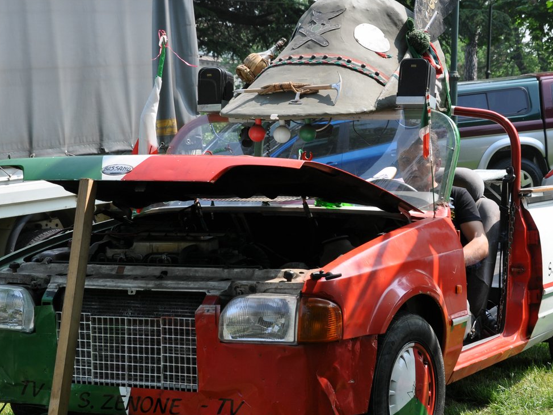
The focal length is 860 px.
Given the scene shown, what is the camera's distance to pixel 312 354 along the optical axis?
372cm

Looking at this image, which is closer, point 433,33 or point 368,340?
point 368,340

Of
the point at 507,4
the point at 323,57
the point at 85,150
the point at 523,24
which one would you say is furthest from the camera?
the point at 507,4

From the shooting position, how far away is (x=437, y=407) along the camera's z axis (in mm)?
4487

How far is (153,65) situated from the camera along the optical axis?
10548mm

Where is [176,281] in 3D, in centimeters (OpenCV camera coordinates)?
(-46, 34, 397)

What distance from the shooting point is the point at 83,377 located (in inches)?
162

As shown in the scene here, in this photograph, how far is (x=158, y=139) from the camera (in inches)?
420

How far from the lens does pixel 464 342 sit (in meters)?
5.37

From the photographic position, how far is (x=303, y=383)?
369 centimetres

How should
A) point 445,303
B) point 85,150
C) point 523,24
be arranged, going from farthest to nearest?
point 523,24 → point 85,150 → point 445,303

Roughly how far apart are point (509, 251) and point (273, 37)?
17609mm

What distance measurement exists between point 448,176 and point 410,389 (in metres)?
1.41

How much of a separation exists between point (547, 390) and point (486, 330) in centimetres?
58

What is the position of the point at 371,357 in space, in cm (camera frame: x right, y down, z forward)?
(44, 69, 393)

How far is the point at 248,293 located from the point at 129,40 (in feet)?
22.9

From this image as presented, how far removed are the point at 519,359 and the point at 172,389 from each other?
371 centimetres

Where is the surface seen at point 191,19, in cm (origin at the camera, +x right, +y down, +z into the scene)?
(-107, -237, 1086)

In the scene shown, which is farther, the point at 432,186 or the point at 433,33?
the point at 433,33

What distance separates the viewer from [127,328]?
4.04m

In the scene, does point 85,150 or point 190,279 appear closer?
point 190,279

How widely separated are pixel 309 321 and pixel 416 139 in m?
1.88

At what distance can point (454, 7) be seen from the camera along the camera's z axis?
714 centimetres
